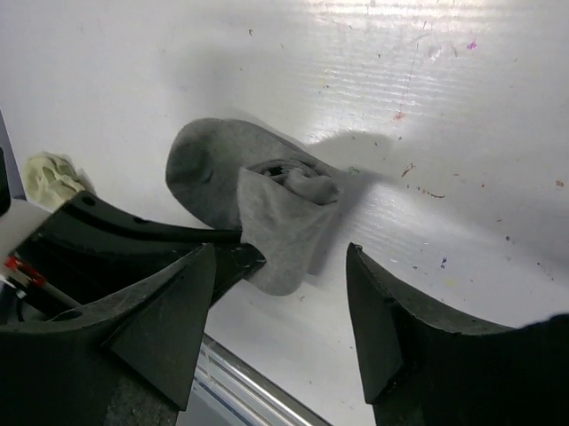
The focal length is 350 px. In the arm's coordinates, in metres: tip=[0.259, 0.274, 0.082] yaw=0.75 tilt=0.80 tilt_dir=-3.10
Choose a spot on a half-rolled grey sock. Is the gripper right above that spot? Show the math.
Half-rolled grey sock: pixel (287, 197)
Going straight down, the gripper lands at: (360, 206)
Gap right in the image ≈ -0.020 m
Gap up in the image ≈ 0.012 m
Image right, in the arm's axes = (cos(yaw), sin(yaw)) = (cos(0.75), sin(0.75)) = (0.732, 0.682)
Image up, in the arm's axes = (-sin(yaw), cos(yaw)) = (-0.682, 0.732)
Move = gap right · image right + gap up · image up = -0.020 · (0.732, 0.682) + 0.012 · (-0.682, 0.732) = (-0.023, -0.005) m
Target = tip + move = (0.259, 0.274) + (-0.023, -0.005) = (0.236, 0.269) m
Distance to move = √((-0.023)² + (-0.005)²) = 0.024 m
Lined up (within 0.02 m)? 0.024 ≥ 0.02, so no
